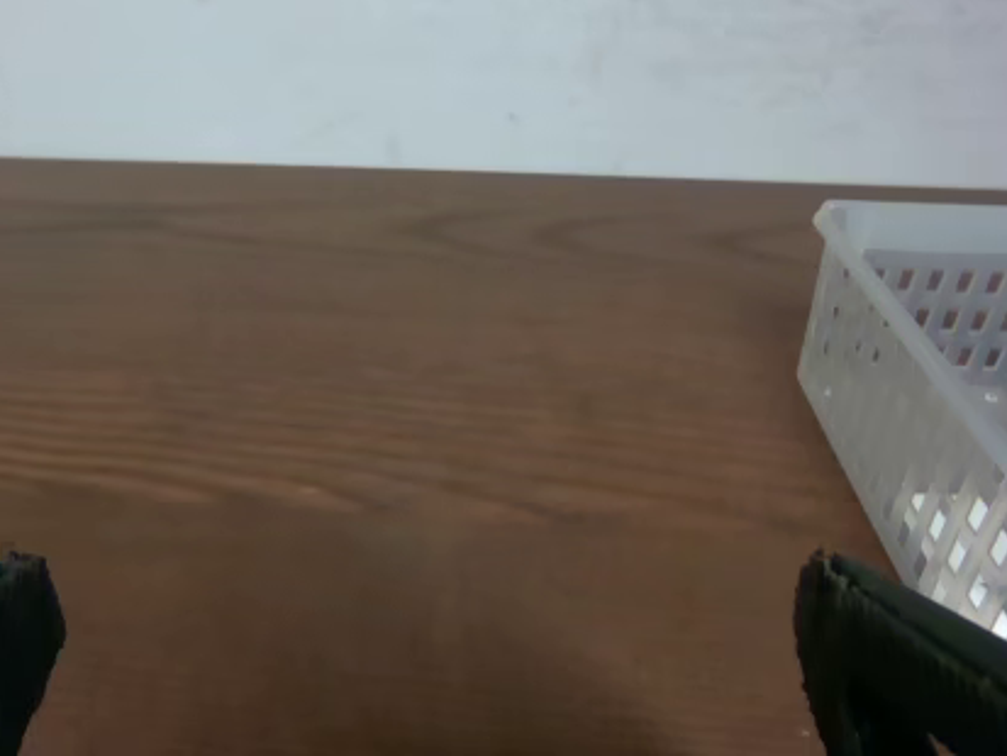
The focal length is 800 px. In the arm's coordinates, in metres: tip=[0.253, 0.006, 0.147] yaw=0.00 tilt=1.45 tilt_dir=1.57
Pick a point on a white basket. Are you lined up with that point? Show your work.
White basket: pixel (993, 374)
Spot straight below the gripper: below the picture
Gap right in the picture ≈ 0.283 m
Gap up in the picture ≈ 0.246 m
Picture right, in the arm's axes = (cos(yaw), sin(yaw)) = (cos(0.00), sin(0.00)) = (1.000, 0.000)
Picture up, in the arm's axes = (-sin(yaw), cos(yaw)) = (0.000, 1.000)
Move = gap right · picture right + gap up · picture up = 0.283 · (1.000, 0.000) + 0.246 · (0.000, 1.000) = (0.283, 0.246) m
Goal = tip + move = (0.253, 0.006) + (0.283, 0.246) = (0.536, 0.252) m
Length of the move = √(0.283² + 0.246²) = 0.375 m
Lined up (within 0.02 m)? 0.375 ≥ 0.02, so no
